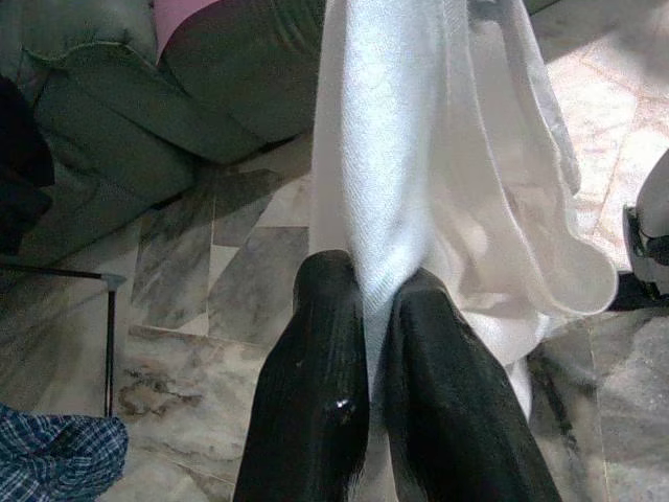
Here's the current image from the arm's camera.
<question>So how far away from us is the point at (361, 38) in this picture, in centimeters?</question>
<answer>Approximately 7.7 centimeters.</answer>
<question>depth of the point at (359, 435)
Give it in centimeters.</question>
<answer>Approximately 6.1 centimeters.</answer>
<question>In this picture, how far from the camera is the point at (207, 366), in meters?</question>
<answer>Approximately 0.999 meters.</answer>
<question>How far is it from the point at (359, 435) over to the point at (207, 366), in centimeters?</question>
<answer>Approximately 101.8 centimeters.</answer>
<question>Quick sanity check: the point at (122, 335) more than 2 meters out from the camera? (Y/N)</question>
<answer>N.</answer>
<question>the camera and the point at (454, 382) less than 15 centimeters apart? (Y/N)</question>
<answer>Y.</answer>
